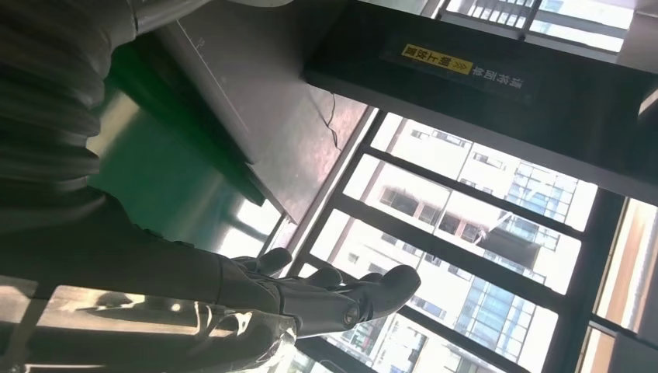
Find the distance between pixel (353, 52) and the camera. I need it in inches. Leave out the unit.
15.8
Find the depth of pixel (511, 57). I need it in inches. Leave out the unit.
14.4
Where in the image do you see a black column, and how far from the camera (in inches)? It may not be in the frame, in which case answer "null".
(496, 102), 13.8 inches
